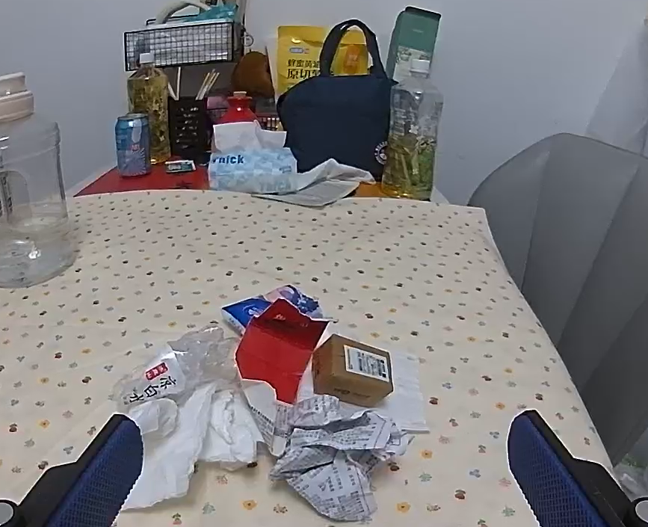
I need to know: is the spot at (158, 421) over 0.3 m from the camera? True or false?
False.
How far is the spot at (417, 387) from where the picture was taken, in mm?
337 mm.
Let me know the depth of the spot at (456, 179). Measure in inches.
46.7 in.
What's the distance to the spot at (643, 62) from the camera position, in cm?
97.3 cm.
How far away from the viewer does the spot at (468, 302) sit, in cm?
46.0 cm.
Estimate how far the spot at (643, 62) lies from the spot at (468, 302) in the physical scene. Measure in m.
1.096 m.
